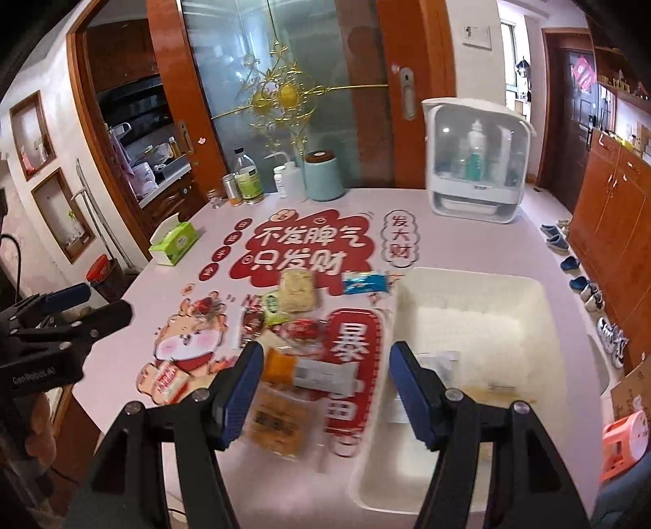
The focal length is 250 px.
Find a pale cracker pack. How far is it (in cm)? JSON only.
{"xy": [299, 290], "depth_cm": 42.3}
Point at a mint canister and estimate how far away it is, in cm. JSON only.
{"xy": [323, 176], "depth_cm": 64.6}
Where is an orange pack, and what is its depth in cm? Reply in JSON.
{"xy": [279, 366], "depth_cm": 32.0}
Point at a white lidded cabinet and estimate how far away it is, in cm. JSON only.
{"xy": [474, 162], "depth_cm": 45.8}
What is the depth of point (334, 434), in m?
0.276
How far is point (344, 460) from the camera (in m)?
0.249
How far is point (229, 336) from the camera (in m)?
0.412
